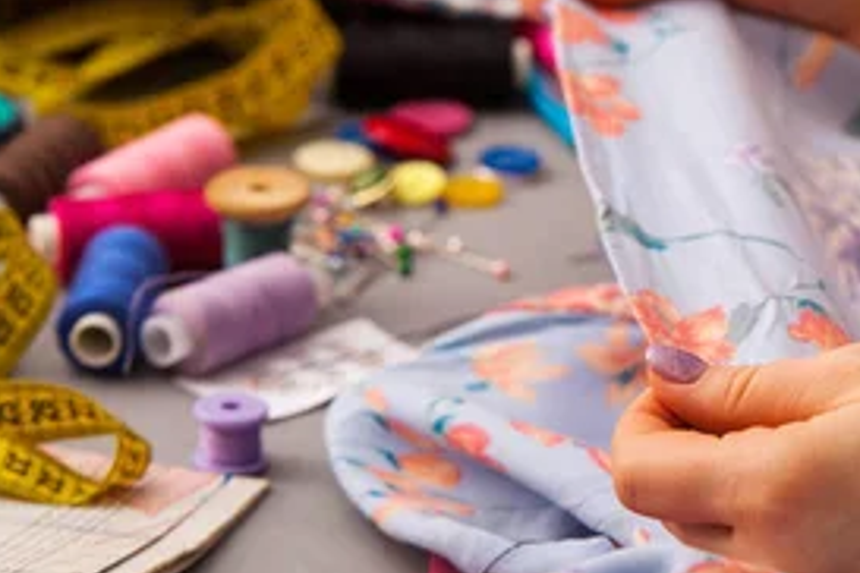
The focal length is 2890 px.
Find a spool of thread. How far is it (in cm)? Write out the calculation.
Pixel: (143, 212)
Endpoints: (29, 228), (218, 228)
Size in the image = 218 - 29 = 189 px
Actual size: about 6.7 cm
Distance = focal length * actual size / size in the image = 2890 * 6.7 / 189 = 102.4 cm
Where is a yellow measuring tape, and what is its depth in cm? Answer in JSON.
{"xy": [130, 45], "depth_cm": 116.7}
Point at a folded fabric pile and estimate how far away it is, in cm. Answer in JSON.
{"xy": [833, 262], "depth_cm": 93.2}
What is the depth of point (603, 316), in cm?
94.7
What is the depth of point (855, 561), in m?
0.805
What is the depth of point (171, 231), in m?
1.021
